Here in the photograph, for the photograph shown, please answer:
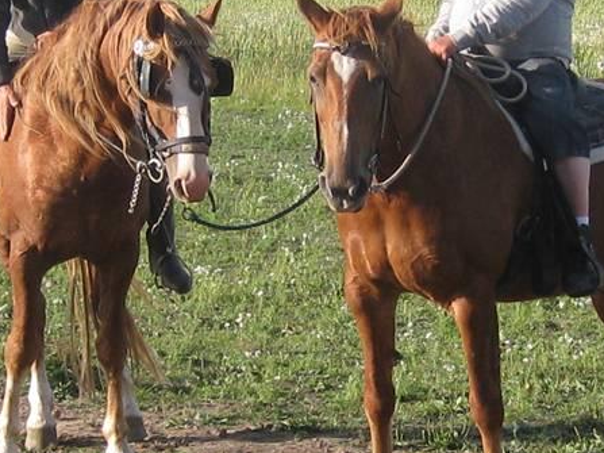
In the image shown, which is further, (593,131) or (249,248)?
(249,248)

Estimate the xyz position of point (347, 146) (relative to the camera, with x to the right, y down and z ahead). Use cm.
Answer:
(15, -27, 884)

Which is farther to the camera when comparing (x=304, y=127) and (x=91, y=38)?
(x=304, y=127)

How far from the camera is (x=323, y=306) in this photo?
633 inches

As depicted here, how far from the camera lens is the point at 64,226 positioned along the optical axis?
11.2 m

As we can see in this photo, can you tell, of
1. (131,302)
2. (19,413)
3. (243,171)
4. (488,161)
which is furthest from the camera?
(243,171)

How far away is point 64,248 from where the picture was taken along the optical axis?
11.3 meters

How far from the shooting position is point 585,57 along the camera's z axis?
31311 mm

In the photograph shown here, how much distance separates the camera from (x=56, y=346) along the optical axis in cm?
1411

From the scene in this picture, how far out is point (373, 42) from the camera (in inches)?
356

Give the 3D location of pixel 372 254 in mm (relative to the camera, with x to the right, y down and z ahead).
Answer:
(262, 106, 9810)

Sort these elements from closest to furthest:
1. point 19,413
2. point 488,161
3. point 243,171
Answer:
1. point 488,161
2. point 19,413
3. point 243,171

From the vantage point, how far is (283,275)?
17161 mm

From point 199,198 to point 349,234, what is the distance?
2.06 ft

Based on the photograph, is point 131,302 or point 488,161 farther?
point 131,302

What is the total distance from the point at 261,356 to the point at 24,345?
3090 mm

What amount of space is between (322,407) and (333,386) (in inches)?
21.7

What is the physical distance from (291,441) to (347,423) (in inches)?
17.9

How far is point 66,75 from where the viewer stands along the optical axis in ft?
35.6

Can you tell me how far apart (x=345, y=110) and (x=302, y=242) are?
33.1 ft

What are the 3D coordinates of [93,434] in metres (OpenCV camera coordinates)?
(-1.00, 1.00, 12.68)

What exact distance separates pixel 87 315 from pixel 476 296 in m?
3.66

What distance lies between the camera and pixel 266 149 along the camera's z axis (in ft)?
84.1
